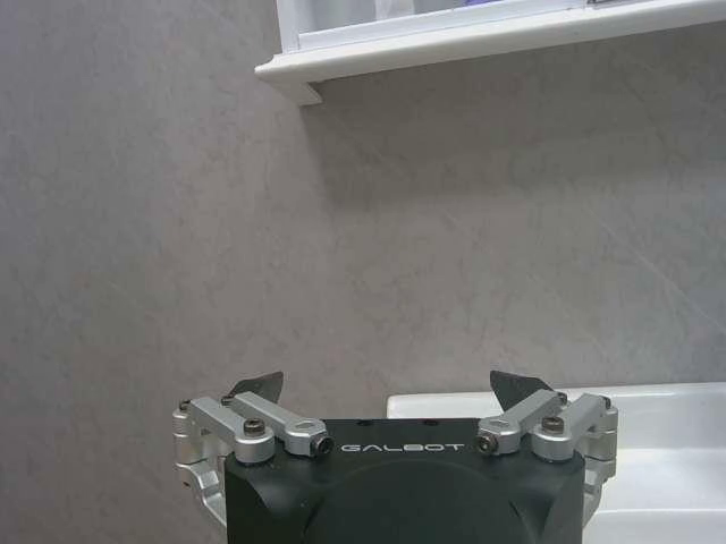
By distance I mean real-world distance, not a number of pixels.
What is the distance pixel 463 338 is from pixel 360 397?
0.147 metres

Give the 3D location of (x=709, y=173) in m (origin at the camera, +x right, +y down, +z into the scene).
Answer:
(0.348, -0.104, 0.448)

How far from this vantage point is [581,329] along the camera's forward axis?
49.3 centimetres

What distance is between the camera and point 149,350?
57.8 centimetres

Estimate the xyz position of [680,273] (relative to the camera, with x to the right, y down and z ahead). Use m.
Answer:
(0.333, -0.003, 0.468)

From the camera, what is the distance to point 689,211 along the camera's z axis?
45.6cm

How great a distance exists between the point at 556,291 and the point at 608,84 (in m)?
0.218

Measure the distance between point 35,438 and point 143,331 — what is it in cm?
24.9

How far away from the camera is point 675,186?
1.489ft

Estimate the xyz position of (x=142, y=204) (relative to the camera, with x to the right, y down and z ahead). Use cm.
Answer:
(-27.5, -8.8, 54.1)

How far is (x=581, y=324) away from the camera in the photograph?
492mm

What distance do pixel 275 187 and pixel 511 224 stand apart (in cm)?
26.9

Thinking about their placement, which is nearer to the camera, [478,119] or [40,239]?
[478,119]

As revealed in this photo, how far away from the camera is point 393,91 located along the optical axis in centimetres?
47.5

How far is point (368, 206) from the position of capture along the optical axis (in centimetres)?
50.3

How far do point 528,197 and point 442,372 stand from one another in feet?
0.723

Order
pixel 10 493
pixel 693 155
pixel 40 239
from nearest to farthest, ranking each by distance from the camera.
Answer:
pixel 693 155 → pixel 40 239 → pixel 10 493

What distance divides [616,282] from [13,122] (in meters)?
0.740

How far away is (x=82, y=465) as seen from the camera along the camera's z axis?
62.7 centimetres

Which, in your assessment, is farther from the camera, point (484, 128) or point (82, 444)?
point (82, 444)

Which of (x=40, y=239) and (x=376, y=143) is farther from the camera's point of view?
(x=40, y=239)

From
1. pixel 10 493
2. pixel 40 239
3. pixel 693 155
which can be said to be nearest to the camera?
pixel 693 155

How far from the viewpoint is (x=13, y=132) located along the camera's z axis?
0.547 metres
